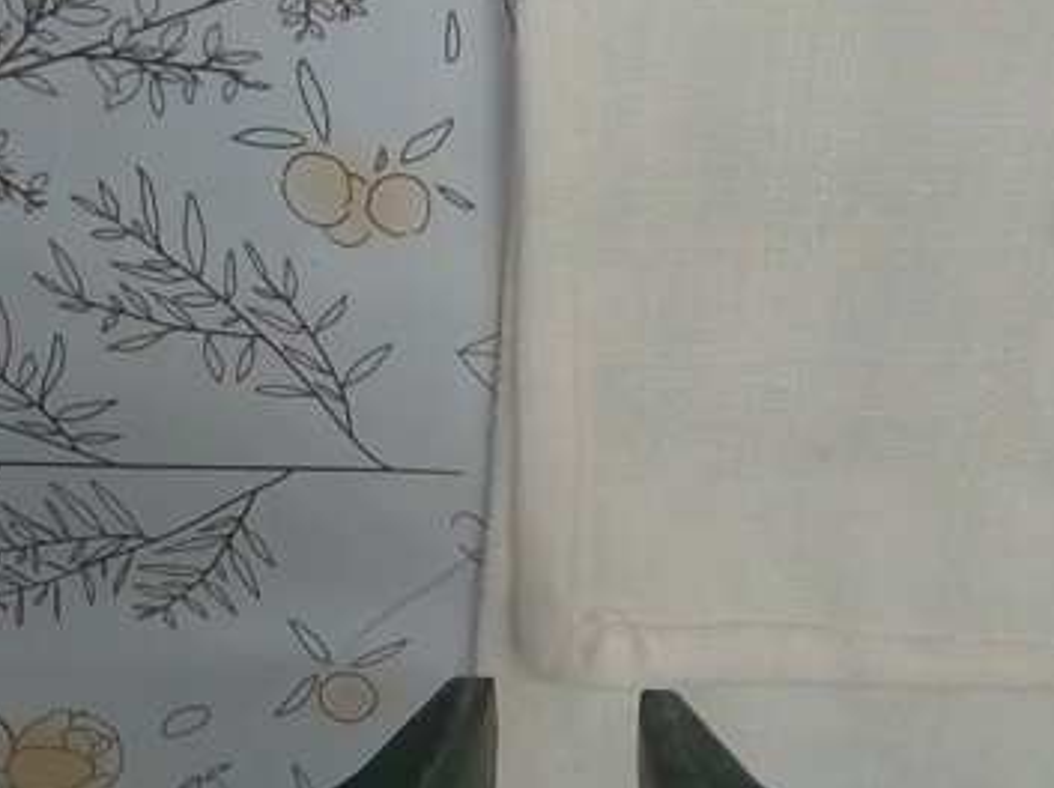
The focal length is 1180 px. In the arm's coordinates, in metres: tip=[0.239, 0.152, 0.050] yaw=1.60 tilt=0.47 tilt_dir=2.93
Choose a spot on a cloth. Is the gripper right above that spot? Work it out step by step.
Cloth: at (1031, 341)
Where the gripper would land: (538, 592)
Error right in the picture ≈ 0.073 m
Error up in the picture ≈ 0.038 m
Picture right, in the arm's axes = (cos(yaw), sin(yaw)) = (cos(1.60), sin(1.60)) = (-0.029, 1.000)
Picture up, in the arm's axes = (-sin(yaw), cos(yaw)) = (-1.000, -0.029)
Move = error right × picture right + error up × picture up = 0.073 × (-0.029, 1.000) + 0.038 × (-1.000, -0.029) = (-0.040, 0.072) m
Target = tip + move = (0.239, 0.152) + (-0.040, 0.072) = (0.199, 0.224) m
Distance to move = √((-0.040)² + 0.072²) = 0.082 m
Lined up (within 0.02 m)? 0.082 ≥ 0.02, so no
